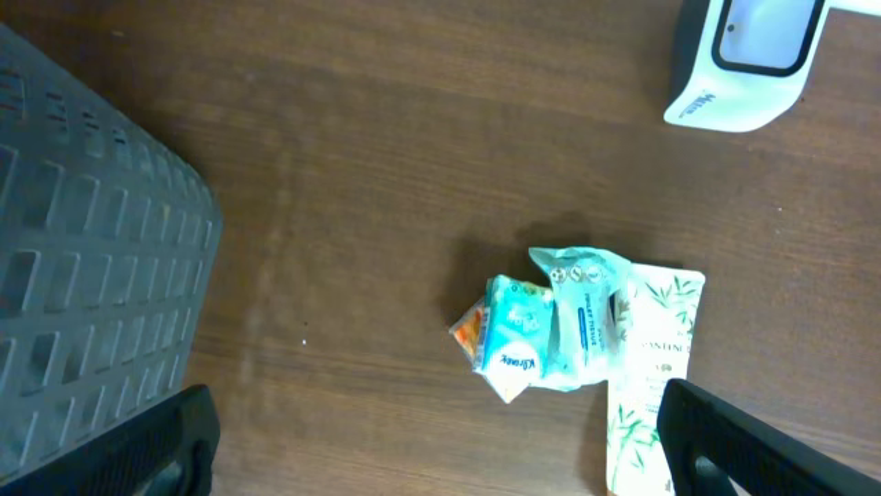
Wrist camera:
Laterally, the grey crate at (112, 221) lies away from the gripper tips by 170 millimetres left.
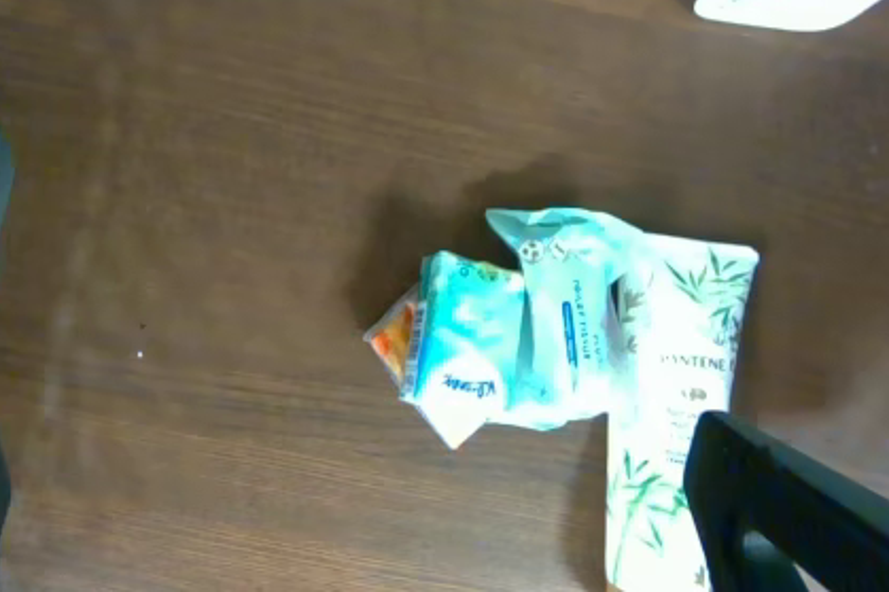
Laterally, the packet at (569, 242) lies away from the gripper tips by 113 millimetres right.
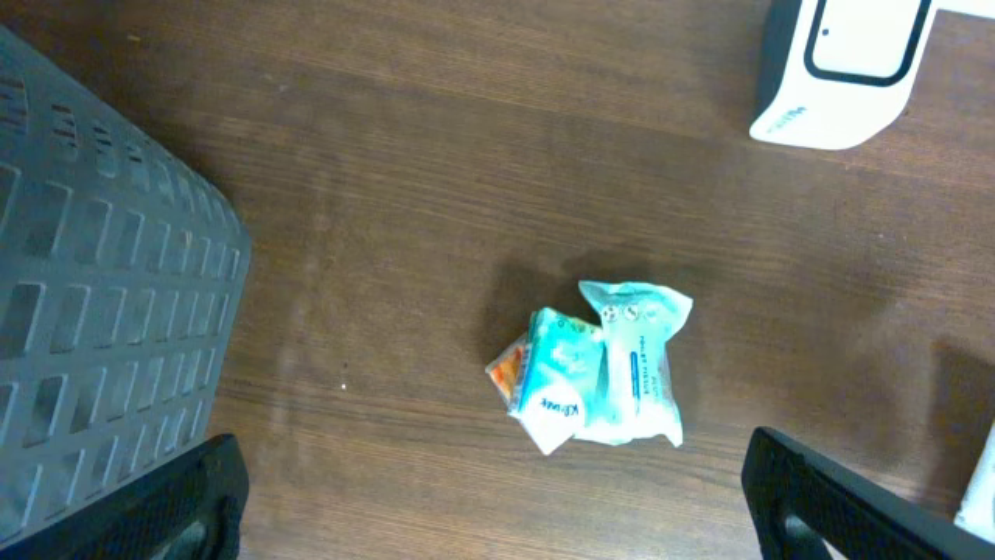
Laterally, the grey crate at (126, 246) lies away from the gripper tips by 170 millimetres left.
